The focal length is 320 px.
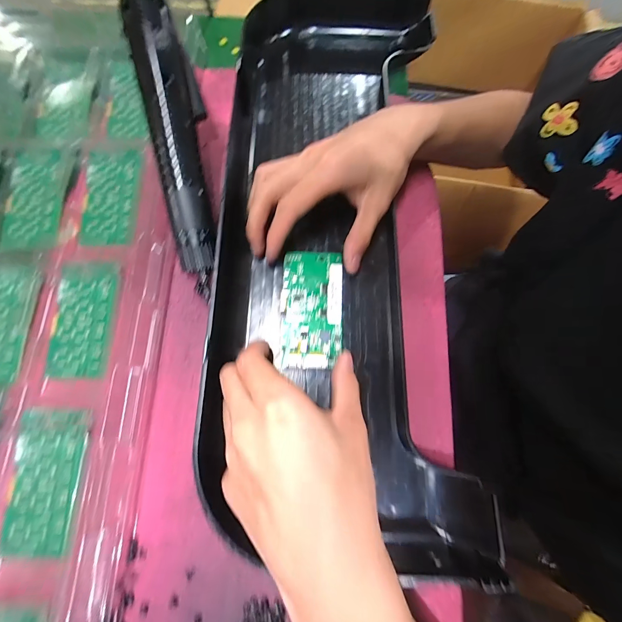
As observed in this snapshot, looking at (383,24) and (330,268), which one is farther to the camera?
(383,24)

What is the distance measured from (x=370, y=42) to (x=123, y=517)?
1.606 ft

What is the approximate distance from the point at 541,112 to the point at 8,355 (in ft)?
1.580

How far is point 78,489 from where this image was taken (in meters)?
0.219

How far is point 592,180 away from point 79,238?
441 millimetres

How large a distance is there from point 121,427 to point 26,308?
0.127 m

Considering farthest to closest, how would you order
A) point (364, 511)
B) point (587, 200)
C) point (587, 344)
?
point (587, 344) > point (587, 200) > point (364, 511)

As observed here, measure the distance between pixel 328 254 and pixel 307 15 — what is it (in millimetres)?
264

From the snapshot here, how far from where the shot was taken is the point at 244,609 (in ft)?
0.668

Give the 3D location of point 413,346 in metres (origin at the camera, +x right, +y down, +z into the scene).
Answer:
(0.084, 0.029, 0.260)

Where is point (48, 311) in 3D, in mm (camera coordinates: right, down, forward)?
(-210, 1, 255)

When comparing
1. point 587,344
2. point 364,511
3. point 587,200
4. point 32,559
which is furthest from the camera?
point 587,344

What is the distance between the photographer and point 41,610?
0.195m

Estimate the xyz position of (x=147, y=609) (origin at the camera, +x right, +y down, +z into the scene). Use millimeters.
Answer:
(-104, 191, 204)

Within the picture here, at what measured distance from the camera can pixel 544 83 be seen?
0.947 feet

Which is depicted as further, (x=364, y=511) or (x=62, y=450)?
(x=62, y=450)

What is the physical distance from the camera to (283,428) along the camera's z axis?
0.519 ft

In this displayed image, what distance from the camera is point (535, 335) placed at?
330mm

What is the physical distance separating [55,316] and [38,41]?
11.52 inches

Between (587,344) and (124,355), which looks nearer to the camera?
(124,355)

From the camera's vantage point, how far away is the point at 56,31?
320 mm

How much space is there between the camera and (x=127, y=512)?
21.8 cm

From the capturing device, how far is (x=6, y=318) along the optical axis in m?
0.254
